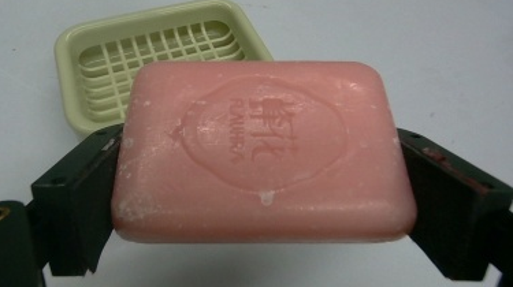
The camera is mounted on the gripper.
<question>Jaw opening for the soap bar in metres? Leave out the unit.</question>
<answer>0.050</answer>
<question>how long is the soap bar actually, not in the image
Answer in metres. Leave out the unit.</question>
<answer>0.073</answer>
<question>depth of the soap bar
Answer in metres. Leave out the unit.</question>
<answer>0.073</answer>
